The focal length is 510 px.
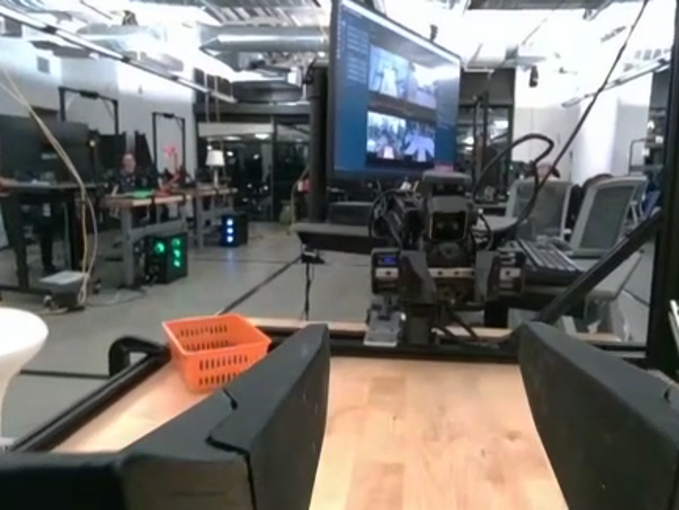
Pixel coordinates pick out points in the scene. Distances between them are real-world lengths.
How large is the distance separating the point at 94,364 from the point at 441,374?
2.78 metres

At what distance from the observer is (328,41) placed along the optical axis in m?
1.17

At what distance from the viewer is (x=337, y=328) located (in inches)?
34.17

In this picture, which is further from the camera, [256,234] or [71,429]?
[256,234]

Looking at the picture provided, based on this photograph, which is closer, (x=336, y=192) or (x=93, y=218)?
(x=336, y=192)

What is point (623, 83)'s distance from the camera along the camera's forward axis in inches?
180.22

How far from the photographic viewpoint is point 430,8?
4794mm

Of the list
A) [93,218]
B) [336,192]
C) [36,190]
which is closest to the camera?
[336,192]

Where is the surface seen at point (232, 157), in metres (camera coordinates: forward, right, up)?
(5.959, -1.220, 1.123)

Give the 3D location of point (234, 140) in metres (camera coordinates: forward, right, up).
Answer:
(5.941, -1.200, 1.319)

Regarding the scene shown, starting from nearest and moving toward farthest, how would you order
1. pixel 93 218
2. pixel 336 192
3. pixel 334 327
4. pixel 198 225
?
pixel 334 327 → pixel 336 192 → pixel 93 218 → pixel 198 225

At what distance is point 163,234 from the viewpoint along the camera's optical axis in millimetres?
4957

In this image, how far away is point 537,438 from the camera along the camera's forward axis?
0.54m

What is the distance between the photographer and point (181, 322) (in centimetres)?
75.1

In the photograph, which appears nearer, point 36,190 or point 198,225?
point 36,190

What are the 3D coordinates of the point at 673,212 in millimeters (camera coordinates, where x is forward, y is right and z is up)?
(689, 478, 61)

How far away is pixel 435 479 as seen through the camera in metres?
0.47

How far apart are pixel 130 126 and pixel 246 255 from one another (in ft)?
5.89

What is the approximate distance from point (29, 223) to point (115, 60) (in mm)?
2070

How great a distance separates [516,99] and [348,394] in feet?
17.16

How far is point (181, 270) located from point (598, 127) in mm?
4347

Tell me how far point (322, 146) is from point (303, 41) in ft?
15.78

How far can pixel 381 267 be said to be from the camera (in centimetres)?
60.9
